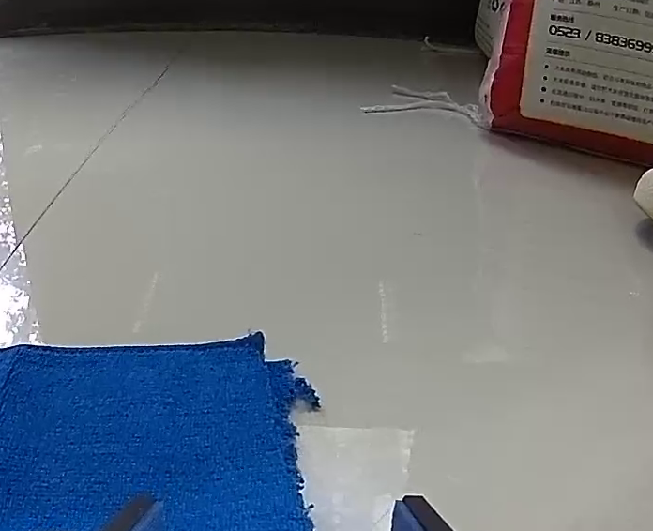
the spot at [256, 371] depth (from camera) (inches):
10.1
which nearer the spot at [416, 171] vs the spot at [131, 60]:
spot at [416, 171]
the spot at [152, 132] to the spot at [131, 60] dist (inches):
10.0
the spot at [320, 256] vs the spot at [152, 132] farther:
spot at [152, 132]
camera-to-spot at [9, 93] distance (inches):
23.7
measured depth of the spot at [384, 220] (inches):
15.3
the spot at [416, 171] distance from the spot at [320, 256] (inches):
5.5
